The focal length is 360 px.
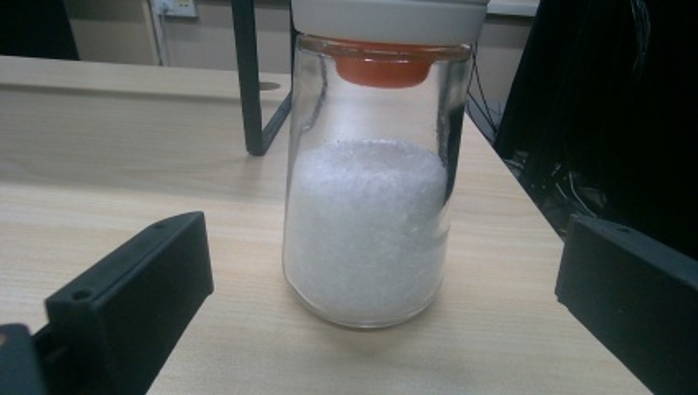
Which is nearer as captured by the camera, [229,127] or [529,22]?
[229,127]

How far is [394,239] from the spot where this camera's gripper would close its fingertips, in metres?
0.01

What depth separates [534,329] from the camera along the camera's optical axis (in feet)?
0.48

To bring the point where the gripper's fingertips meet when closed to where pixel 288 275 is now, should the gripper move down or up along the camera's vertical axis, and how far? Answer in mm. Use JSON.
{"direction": "down", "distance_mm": 25}

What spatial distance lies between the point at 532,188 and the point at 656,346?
1393mm

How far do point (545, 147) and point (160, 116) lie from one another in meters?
1.23

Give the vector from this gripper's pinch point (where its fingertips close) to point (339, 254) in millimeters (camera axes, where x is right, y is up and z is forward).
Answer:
(-12, -13, 9)

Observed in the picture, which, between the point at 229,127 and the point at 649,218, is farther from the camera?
the point at 649,218

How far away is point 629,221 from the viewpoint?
1111mm

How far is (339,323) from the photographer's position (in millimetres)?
137

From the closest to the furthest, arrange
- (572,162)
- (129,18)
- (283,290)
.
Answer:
(283,290)
(572,162)
(129,18)

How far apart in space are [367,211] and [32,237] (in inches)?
7.12

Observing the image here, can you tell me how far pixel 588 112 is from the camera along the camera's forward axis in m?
1.19

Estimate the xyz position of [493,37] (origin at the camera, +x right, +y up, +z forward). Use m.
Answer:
(0.569, 0.634, 1.405)

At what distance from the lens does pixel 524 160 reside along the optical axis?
4.314 ft

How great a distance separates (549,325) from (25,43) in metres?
1.76

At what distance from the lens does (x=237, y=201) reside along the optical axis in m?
0.22

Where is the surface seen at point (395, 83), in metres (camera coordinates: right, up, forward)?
(0.013, 0.032, 0.099)

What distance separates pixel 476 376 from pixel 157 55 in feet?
5.88

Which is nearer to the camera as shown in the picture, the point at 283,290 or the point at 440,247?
the point at 440,247

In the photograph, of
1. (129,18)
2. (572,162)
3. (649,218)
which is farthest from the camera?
(129,18)

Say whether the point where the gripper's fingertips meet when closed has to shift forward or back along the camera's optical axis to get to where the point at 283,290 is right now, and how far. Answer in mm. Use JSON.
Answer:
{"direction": "forward", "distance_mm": 46}

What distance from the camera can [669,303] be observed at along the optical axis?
0.06 metres

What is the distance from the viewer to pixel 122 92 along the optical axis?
0.42 meters

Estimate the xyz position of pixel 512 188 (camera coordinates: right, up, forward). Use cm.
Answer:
(11.6, 0.6, 25.2)

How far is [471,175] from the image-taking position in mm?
268
